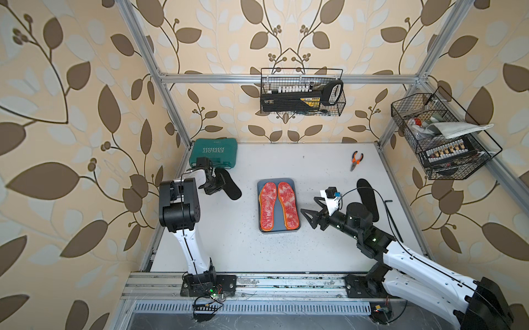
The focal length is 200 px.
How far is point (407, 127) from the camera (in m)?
0.765
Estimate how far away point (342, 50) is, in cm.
84.9
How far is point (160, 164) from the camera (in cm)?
99.1
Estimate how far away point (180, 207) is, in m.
0.548
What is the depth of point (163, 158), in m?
1.018
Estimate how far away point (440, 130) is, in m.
0.661
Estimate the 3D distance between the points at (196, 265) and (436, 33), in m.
1.225
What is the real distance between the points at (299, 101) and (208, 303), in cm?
84.4
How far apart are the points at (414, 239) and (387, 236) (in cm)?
41.4
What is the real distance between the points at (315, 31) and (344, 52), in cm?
15.7
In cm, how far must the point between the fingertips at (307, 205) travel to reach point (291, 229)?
17.9
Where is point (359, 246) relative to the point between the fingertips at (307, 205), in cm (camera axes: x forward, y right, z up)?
-15.6, 13.0, -9.0
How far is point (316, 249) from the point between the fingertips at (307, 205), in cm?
22.3
